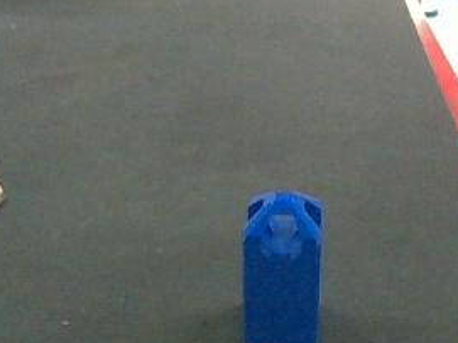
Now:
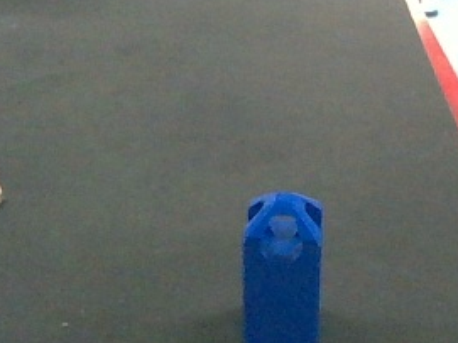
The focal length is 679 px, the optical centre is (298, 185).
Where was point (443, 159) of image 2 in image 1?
[442, 159]
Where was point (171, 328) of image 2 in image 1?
[171, 327]
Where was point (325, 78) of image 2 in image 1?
[324, 78]
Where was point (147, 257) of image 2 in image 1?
[148, 256]
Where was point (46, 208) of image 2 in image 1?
[46, 208]
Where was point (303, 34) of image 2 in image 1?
[302, 34]
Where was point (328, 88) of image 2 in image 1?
[328, 88]
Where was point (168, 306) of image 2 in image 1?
[168, 305]
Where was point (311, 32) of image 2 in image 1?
[311, 32]
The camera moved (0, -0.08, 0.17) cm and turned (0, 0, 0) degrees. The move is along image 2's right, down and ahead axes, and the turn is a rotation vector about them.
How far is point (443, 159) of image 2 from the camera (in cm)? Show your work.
Same point in image 1: (442, 159)
Lens distortion: small
Corrected for the turn = (442, 159) rotated by (0, 0, 0) degrees = (442, 159)
Shift in x = 442 - 443 = -1 px, too small to triangulate
Estimated depth ~ 69.1 cm
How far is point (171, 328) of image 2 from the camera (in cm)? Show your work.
Same point in image 1: (171, 327)
Lens distortion: small
Corrected for the turn = (171, 327) rotated by (0, 0, 0) degrees = (171, 327)
Shift in y = 327 - 328 = -1 px, too small to triangulate
Estimated depth ~ 43.3 cm
